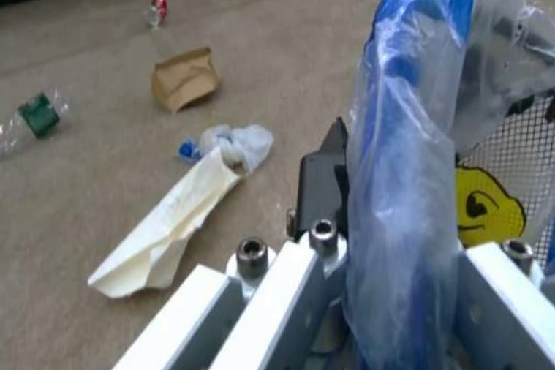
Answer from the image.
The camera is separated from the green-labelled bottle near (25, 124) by 77.5 cm.
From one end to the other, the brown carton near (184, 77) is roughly 15.6 cm.
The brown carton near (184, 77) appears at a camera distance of 84.5 cm.
